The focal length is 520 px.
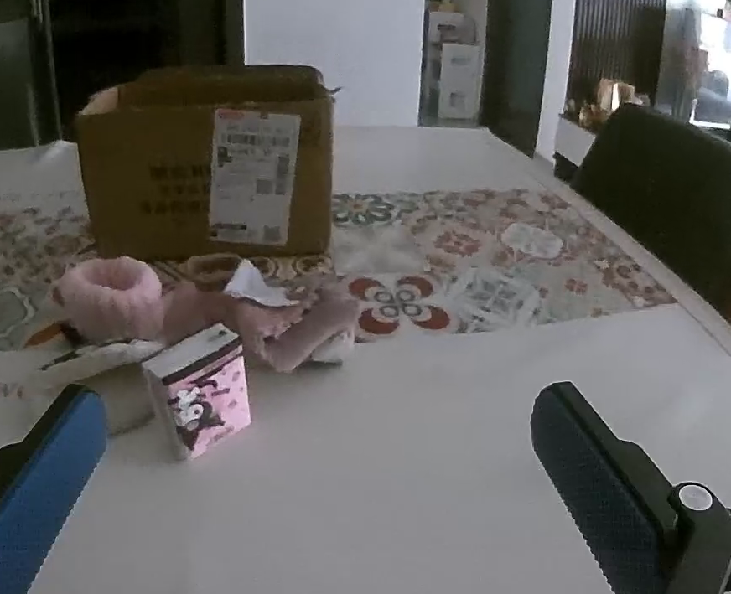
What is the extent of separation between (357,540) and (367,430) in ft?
0.270

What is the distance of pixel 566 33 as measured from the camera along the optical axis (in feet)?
8.003

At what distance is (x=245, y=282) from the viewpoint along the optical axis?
43.5cm

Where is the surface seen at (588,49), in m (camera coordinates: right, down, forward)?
(1.274, -1.322, 2.435)

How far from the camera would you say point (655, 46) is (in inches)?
97.24

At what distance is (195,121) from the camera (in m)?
0.406

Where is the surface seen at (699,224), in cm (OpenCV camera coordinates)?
(41.8, -7.5, 54.2)

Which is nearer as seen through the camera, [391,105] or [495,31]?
[391,105]

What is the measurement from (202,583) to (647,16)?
3.252 metres

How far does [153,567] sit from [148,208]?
1.063ft

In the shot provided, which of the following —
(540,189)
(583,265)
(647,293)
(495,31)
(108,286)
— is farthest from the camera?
(495,31)

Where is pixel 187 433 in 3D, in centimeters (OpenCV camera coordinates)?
(-9.9, 8.0, 27.5)

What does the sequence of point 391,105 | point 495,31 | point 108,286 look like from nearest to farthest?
point 108,286 → point 391,105 → point 495,31

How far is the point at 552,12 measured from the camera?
8.228ft

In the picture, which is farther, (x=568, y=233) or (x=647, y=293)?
(x=568, y=233)

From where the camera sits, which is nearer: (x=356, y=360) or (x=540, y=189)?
(x=356, y=360)

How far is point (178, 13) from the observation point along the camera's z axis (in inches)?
60.18

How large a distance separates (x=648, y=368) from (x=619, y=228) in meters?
0.271

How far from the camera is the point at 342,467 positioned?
0.299 metres

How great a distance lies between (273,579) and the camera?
0.767 ft

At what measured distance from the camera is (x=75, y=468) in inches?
3.48

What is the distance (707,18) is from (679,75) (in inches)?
19.29

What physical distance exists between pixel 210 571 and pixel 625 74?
10.360 ft
